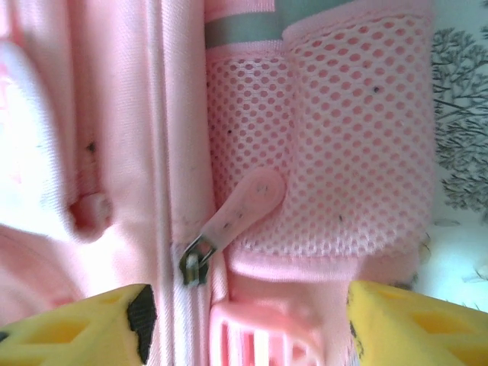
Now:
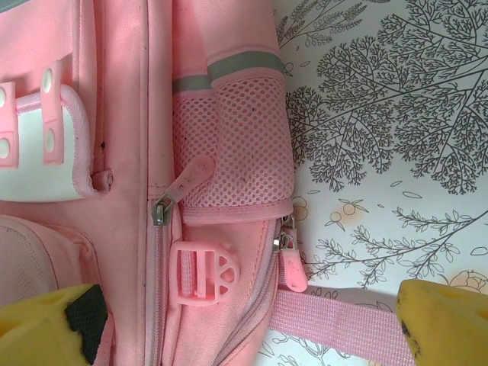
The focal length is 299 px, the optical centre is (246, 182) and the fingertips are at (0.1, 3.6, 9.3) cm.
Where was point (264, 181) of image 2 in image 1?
[378, 223]
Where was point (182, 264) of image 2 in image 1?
[230, 345]
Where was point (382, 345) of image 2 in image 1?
out of view
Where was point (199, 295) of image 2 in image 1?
out of view
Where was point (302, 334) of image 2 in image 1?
out of view
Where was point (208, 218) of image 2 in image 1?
[272, 271]
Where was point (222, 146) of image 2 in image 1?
[299, 153]
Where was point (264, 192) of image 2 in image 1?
[377, 241]
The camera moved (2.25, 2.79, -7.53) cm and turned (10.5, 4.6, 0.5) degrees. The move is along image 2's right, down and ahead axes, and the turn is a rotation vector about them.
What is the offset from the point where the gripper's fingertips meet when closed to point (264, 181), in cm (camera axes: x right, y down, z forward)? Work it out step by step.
In image 1: (378, 223)
Lens distortion: small
Corrected for the turn = (378, 223) rotated by (-10.5, -4.6, -0.5) degrees = (356, 278)
Shift in y = 278 − 181 = 97 px
Pixels from centre = 278 − 182 = 96 px
Depth = (focal length × move down − pixels from centre × move ahead) ÷ shift = (299 × 2.79 − 96 × (-7.53)) ÷ 97 = (834.21 − (-722.88)) ÷ 97 = 1557.09 ÷ 97 = 16.1 cm
Right of the camera = (x − centre x) × depth ÷ focal length = (264 − 246) × 16.1 ÷ 299 = 1.0 cm
Down from the camera = (y − centre y) × depth ÷ focal length = (181 − 182) × 16.1 ÷ 299 = -0.1 cm
Offset = (right, down, depth) − fingertips = (1.0, -0.1, 16.1) − (0.1, 3.6, 9.3) = (0.9, -3.7, 6.8) cm
Would the fingertips close on that exact spot? no
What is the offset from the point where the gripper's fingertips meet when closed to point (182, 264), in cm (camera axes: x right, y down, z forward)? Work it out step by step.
In image 1: (230, 345)
Lens distortion: small
Corrected for the turn = (230, 345) rotated by (-10.5, -4.6, -0.5) degrees = (204, 427)
Shift in y = 427 − 264 = 163 px
Pixels from centre = 427 − 182 = 245 px
Depth = (focal length × move down − pixels from centre × move ahead) ÷ shift = (299 × 2.79 − 245 × (-7.53)) ÷ 163 = (834.21 − (-1844.85)) ÷ 163 = 2679.06 ÷ 163 = 16.4 cm
Right of the camera = (x − centre x) × depth ÷ focal length = (182 − 246) × 16.4 ÷ 299 = -3.5 cm
Down from the camera = (y − centre y) × depth ÷ focal length = (264 − 182) × 16.4 ÷ 299 = 4.5 cm
Offset = (right, down, depth) − fingertips = (-3.5, 4.5, 16.4) − (0.1, 3.6, 9.3) = (-3.6, 0.9, 7.1) cm
Would the fingertips close on that exact spot? no
